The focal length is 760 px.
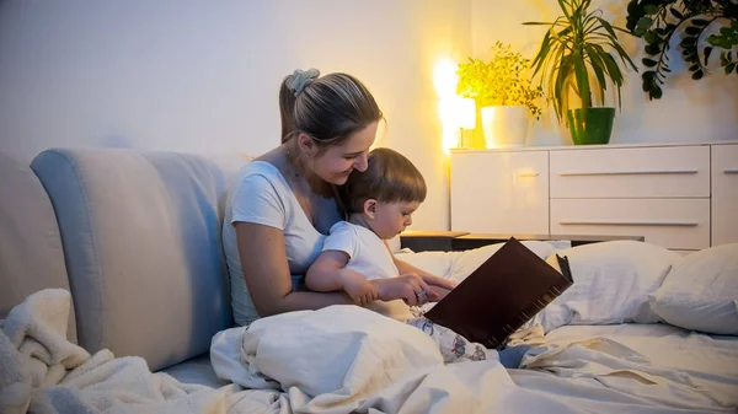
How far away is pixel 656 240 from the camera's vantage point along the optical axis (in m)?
3.68

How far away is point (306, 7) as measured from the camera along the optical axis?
8.67 feet

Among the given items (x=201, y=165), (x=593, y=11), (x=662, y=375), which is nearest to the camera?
(x=662, y=375)

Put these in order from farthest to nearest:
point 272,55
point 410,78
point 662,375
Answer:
point 410,78, point 272,55, point 662,375

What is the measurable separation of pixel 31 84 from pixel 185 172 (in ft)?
1.09

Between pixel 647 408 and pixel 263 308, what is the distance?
71 centimetres

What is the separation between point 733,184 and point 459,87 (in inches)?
57.8

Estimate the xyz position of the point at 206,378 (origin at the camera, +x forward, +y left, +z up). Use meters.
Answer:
(1.35, 0.29, -0.31)

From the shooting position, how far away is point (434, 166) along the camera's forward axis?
3.97 m

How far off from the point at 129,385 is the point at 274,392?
25cm

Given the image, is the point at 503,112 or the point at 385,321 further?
the point at 503,112

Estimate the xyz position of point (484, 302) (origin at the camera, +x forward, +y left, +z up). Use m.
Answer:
(1.46, -0.22, -0.18)

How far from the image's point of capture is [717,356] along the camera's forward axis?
1604 mm

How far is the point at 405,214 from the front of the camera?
1.65 m

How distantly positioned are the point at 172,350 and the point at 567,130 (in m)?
3.39

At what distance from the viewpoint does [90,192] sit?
1.29 metres

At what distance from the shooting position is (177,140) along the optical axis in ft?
6.38

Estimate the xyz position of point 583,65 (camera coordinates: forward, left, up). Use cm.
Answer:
(398, -112, 74)

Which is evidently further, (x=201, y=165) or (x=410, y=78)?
(x=410, y=78)

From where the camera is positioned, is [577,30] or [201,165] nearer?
[201,165]

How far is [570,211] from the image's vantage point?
152 inches

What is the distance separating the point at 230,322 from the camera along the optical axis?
5.28ft

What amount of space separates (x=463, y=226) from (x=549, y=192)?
1.61 feet
